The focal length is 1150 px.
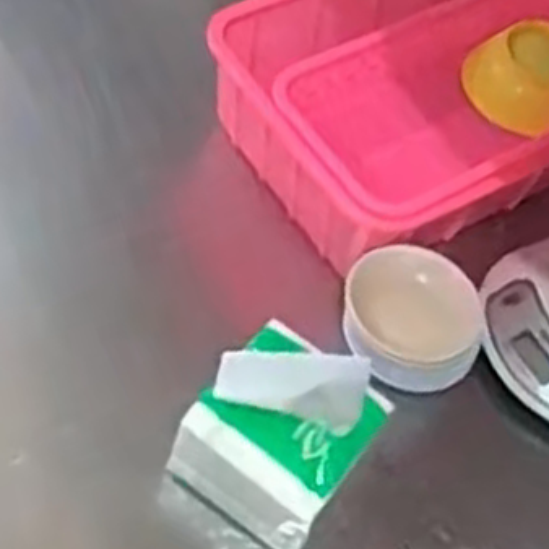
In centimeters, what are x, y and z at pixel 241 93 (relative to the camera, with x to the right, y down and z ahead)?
(-2.5, -13.7, 86.4)

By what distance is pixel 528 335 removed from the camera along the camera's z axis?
825 mm

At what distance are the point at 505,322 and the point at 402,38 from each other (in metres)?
0.215

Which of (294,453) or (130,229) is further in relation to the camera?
(130,229)

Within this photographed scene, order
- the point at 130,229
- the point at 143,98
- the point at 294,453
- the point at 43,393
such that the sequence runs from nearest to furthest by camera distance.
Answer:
the point at 294,453, the point at 43,393, the point at 130,229, the point at 143,98

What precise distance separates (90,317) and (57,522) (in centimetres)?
14.3

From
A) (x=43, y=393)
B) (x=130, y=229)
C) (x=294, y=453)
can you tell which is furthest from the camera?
(x=130, y=229)

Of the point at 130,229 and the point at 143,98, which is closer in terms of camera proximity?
the point at 130,229

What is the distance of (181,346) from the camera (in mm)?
796

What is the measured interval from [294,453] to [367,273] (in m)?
0.148

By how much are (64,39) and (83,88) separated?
0.054 m

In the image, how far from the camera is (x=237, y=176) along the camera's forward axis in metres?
0.904

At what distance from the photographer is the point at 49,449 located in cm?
74.7

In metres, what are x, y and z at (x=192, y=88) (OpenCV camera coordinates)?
(-0.067, -0.153, 0.937)

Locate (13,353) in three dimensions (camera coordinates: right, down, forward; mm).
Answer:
(-177, 54, 780)

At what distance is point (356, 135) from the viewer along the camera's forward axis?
821 mm

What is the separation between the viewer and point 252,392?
2.269ft

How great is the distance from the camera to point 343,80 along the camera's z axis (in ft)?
2.692

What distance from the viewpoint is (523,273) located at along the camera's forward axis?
33.35 inches

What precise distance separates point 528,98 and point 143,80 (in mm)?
309

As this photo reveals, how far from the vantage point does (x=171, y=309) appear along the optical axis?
813 mm

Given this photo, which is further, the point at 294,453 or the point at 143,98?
the point at 143,98

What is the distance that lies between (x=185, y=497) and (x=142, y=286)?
15.2cm
